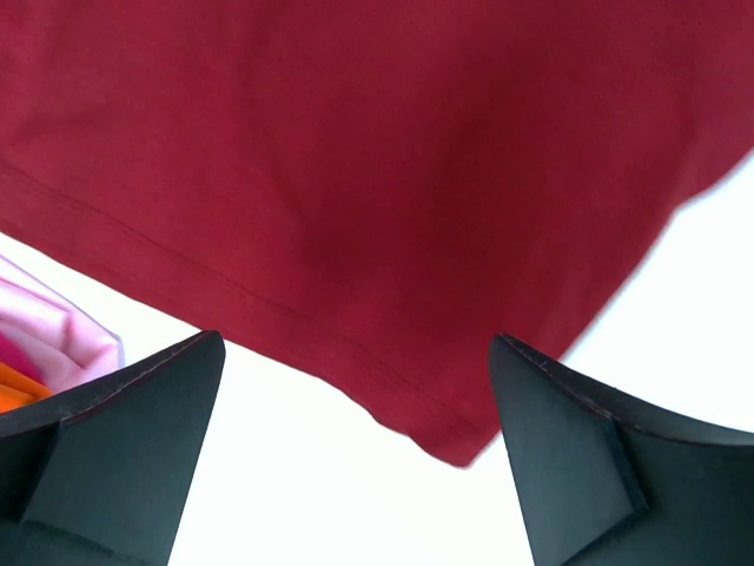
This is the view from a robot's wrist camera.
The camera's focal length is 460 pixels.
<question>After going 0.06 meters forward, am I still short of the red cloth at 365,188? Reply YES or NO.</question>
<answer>YES</answer>
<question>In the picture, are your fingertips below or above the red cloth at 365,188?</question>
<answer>below</answer>
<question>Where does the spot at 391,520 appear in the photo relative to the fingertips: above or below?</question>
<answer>below</answer>
